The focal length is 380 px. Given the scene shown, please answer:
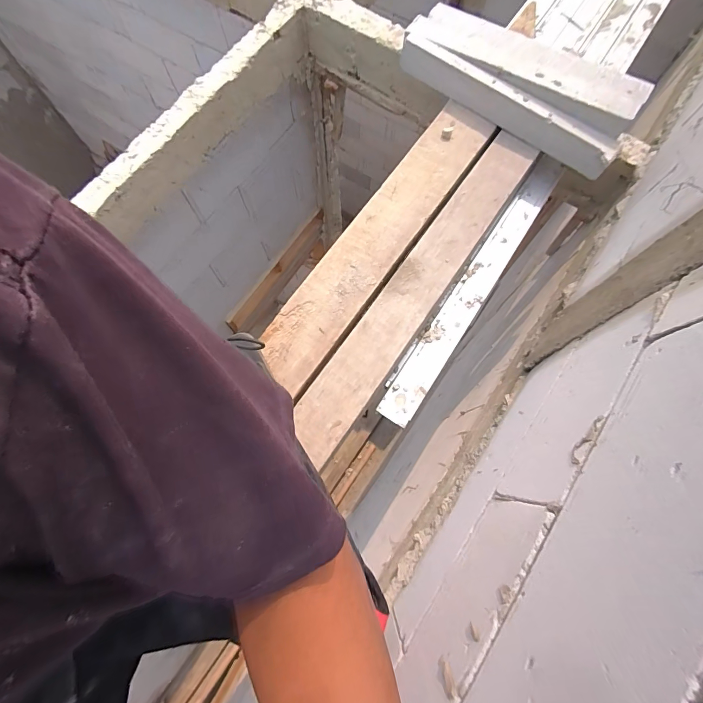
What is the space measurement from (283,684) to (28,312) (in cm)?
22.4

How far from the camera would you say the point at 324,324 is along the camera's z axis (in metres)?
0.845

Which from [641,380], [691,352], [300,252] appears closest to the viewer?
[691,352]

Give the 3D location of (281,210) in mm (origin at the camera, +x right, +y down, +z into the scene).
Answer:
(-372, -754, 2006)

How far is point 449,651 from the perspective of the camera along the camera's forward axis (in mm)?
509

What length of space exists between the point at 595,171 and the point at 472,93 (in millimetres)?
381

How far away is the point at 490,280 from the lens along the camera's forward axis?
3.112 ft

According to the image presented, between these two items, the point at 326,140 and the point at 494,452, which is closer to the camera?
the point at 494,452

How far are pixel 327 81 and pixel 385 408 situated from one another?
139.0 cm

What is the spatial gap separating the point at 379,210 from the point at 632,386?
679 mm

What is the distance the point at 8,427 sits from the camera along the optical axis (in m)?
0.087

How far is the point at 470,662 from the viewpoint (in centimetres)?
39.1

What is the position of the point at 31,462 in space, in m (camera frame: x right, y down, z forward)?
(-0.079, 0.028, 0.093)

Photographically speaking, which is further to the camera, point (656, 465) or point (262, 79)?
point (262, 79)

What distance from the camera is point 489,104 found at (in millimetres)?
1001

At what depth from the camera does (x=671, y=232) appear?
2.003ft

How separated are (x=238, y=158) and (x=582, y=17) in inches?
52.03

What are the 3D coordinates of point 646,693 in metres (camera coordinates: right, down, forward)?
(0.175, 0.203, 0.223)

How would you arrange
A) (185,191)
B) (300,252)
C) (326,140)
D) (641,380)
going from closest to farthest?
(641,380)
(185,191)
(326,140)
(300,252)

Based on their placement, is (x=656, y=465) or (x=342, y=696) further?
(x=656, y=465)

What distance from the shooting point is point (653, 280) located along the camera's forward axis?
56.4 centimetres

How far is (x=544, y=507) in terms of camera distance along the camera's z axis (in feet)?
1.465

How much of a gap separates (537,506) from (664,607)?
220 millimetres
